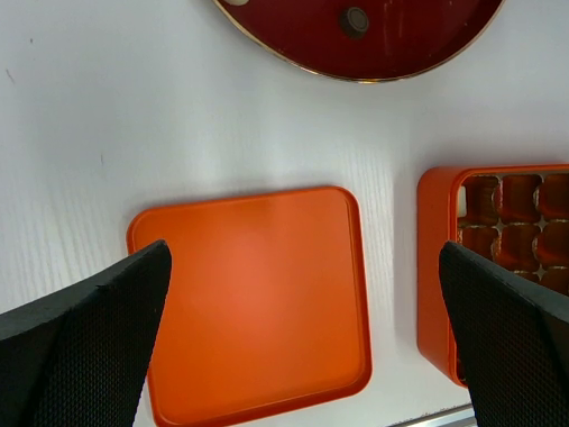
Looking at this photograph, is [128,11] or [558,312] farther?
[128,11]

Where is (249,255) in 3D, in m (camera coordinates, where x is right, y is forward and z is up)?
(-0.028, 0.363, -0.034)

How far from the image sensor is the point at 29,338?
79mm

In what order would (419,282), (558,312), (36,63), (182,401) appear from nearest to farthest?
(558,312), (36,63), (182,401), (419,282)

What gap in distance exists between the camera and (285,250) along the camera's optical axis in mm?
369

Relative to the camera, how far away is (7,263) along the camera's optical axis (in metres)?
0.327

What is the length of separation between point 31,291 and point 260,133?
0.673 feet

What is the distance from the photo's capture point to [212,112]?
34.4 centimetres

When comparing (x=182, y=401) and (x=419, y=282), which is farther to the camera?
(x=419, y=282)

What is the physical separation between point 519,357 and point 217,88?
29.9 cm

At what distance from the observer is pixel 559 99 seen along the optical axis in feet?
1.338

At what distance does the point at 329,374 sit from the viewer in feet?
1.282

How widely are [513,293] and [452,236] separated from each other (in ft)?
0.873

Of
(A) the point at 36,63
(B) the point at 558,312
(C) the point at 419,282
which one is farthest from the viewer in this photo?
(C) the point at 419,282

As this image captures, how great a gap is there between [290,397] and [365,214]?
17.1 centimetres

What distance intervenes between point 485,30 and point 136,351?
39.8 cm

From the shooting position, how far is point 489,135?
0.397 m

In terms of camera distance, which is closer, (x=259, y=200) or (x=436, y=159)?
(x=259, y=200)

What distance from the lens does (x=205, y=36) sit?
33.6 centimetres

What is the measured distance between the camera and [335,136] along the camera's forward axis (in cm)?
36.7

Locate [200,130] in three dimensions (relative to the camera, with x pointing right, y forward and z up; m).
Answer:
(-0.065, 0.344, 0.064)

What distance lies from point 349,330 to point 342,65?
8.94 inches

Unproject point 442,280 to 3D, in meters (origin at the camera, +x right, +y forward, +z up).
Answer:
(0.053, 0.144, -0.022)
